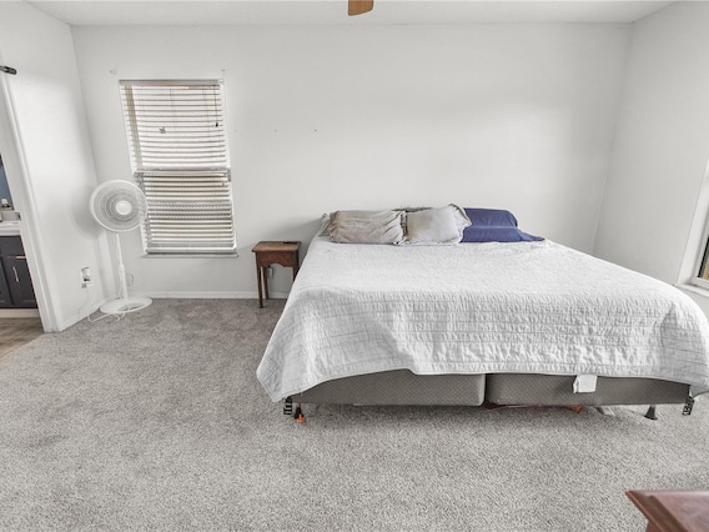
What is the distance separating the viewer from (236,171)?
10.5 feet

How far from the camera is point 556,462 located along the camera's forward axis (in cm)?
153

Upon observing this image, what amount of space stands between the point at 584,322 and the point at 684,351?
1.53 feet

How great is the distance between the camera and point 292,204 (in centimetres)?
330

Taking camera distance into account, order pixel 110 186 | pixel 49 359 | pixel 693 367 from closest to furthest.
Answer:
pixel 693 367
pixel 49 359
pixel 110 186

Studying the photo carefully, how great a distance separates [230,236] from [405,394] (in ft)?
7.93

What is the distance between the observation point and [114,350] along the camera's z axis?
245 centimetres

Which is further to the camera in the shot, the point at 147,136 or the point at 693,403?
the point at 147,136

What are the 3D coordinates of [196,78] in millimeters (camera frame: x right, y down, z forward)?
(-1378, -1637, 3023)

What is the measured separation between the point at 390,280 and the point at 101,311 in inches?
109

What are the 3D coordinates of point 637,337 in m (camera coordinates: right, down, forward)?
(1.29, 0.33, 1.62)

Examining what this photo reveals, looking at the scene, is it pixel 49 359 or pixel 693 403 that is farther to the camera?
pixel 49 359

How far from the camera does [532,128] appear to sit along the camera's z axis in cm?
313

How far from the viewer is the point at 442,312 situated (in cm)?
160

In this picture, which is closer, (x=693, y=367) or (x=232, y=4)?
(x=693, y=367)

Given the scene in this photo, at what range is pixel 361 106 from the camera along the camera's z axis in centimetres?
310

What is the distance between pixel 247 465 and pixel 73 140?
3069mm

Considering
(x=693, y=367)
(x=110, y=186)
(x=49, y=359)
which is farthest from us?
(x=110, y=186)

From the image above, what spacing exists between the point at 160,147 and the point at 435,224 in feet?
8.41

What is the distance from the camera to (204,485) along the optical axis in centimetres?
139

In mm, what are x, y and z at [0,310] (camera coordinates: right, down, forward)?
(-3054, 382, 2966)

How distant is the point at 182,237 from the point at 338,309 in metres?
2.45

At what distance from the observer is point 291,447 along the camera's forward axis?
5.22 ft
